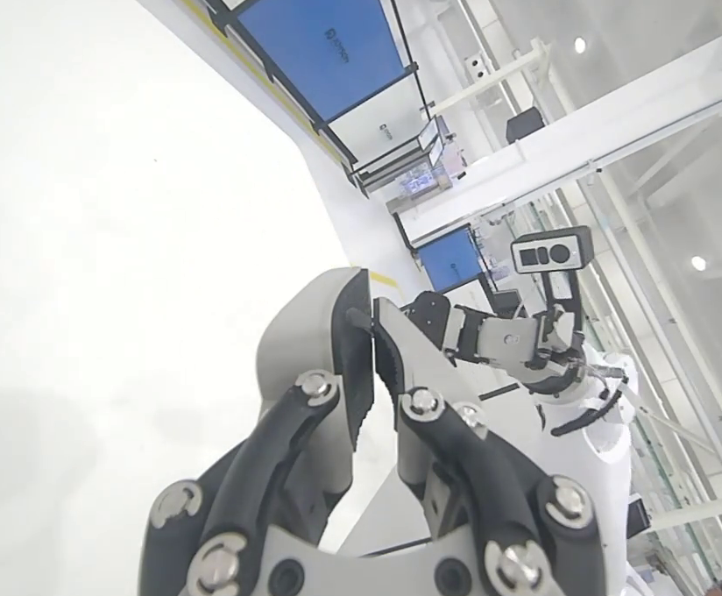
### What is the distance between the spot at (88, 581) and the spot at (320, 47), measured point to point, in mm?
Just about 3011 mm.

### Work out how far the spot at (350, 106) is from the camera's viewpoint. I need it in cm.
321.1 cm or so.

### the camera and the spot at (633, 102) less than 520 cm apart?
Yes

